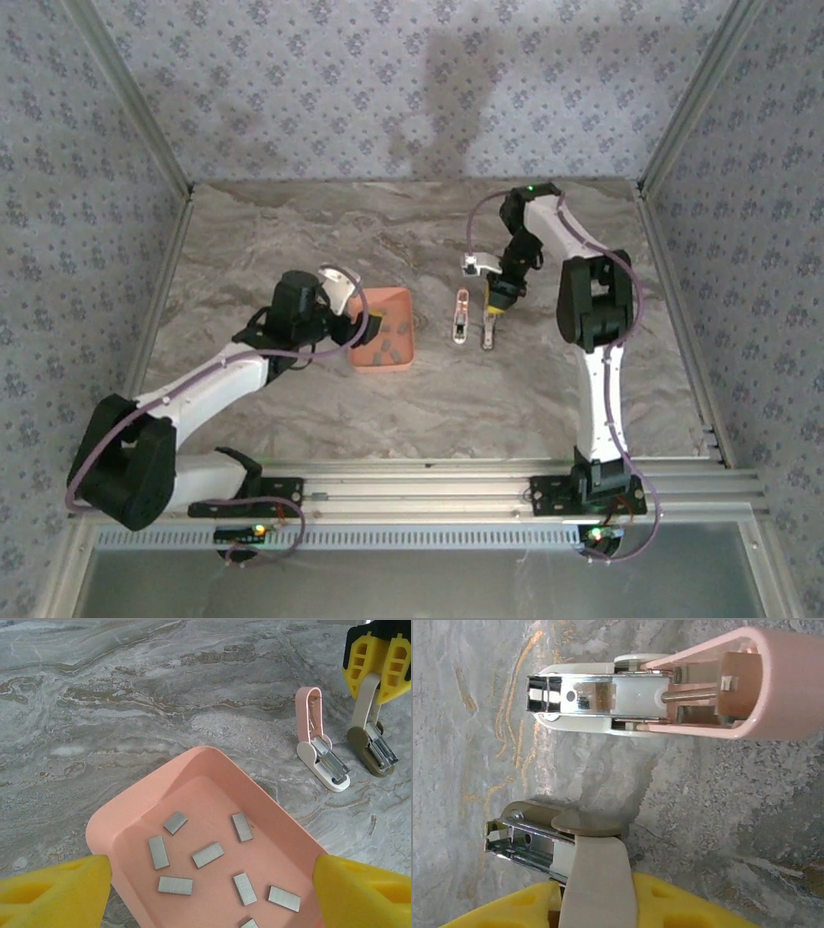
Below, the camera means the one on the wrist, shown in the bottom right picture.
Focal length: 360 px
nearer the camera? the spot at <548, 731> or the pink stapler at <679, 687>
The pink stapler at <679, 687>
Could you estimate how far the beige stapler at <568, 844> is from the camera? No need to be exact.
12cm
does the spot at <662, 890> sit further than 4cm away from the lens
Yes
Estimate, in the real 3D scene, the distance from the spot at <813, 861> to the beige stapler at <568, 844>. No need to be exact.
8cm
